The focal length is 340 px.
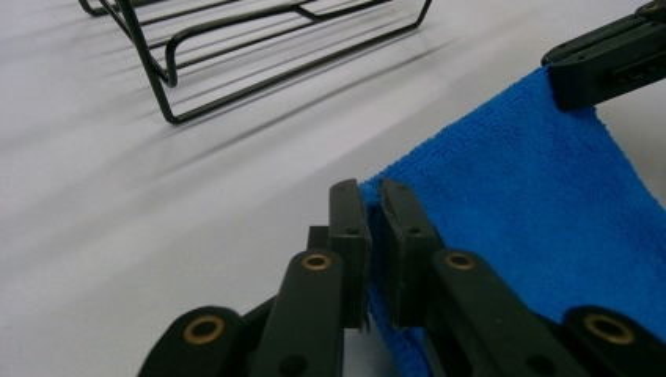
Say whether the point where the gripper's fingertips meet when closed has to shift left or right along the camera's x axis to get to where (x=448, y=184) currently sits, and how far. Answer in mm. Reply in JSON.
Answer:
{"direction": "right", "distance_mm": 28}

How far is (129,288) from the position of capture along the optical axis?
13.0 centimetres

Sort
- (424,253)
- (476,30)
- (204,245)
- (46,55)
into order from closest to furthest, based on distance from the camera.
(424,253)
(204,245)
(46,55)
(476,30)

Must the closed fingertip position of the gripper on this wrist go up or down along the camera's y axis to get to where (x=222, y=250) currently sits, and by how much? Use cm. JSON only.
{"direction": "down", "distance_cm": 1.9}

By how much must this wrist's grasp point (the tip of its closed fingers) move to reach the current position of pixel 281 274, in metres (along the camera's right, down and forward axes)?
(-0.031, 0.028, 0.029)

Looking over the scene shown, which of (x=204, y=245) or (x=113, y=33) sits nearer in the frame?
(x=204, y=245)

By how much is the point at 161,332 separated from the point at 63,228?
0.061 meters

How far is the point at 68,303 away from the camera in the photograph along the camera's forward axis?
0.124 meters

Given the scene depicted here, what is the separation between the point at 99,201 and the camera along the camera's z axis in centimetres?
14.6

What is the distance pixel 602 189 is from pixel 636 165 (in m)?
0.100

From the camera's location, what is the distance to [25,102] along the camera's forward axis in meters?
0.167

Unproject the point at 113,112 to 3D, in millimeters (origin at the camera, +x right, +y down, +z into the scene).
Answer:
(-112, -39, 173)

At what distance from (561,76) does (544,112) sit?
21 millimetres

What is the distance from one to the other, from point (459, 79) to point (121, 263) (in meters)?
0.223

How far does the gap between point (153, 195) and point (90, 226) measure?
0.026 m

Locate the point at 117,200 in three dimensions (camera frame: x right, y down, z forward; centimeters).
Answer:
(-9.5, 0.5, 14.8)

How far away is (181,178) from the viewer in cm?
15.9

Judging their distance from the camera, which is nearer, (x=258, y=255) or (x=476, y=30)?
(x=258, y=255)

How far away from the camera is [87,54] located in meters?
0.191

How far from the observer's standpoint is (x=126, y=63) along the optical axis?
0.192m

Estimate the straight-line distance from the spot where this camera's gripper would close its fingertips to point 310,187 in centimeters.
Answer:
5.8

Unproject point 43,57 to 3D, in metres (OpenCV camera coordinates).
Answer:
(-0.158, -0.072, 0.185)

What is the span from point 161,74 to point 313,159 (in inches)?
3.09

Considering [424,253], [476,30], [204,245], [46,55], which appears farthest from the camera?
[476,30]

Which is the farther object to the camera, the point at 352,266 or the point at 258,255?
the point at 258,255

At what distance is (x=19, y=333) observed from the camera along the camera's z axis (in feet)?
0.383

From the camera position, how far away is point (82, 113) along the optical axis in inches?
6.66
